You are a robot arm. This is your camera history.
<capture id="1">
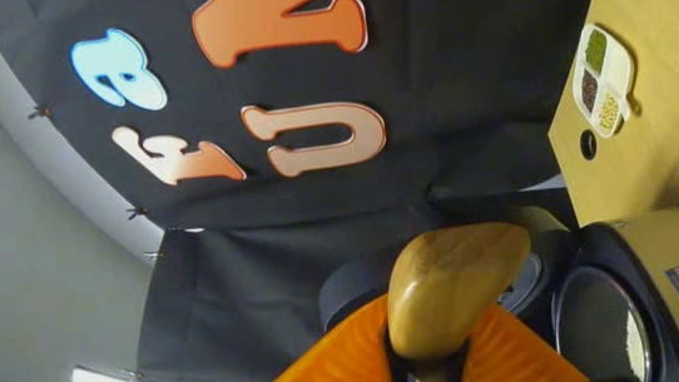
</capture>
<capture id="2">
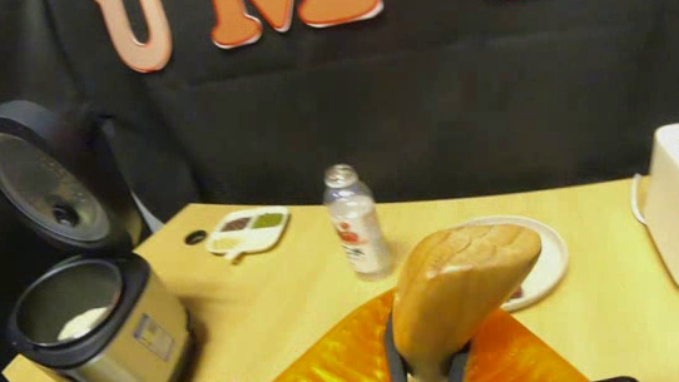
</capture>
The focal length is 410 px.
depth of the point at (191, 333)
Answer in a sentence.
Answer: From the look of it, the point at (191, 333) is 55.5cm from the camera.
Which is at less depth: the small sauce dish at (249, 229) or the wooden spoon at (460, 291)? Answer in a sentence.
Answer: In the depth comparison of the small sauce dish at (249, 229) and the wooden spoon at (460, 291), the closer one is the wooden spoon.
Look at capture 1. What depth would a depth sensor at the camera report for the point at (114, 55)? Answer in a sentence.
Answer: The distance from the camera to the point at (114, 55) is 69.4cm.
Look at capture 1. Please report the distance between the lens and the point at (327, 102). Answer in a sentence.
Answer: In camera coordinates, the point at (327, 102) has a depth of 78.6cm.
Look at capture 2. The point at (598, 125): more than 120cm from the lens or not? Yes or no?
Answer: no
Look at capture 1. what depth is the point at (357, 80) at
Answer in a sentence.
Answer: The point at (357, 80) is at a depth of 72.7cm.
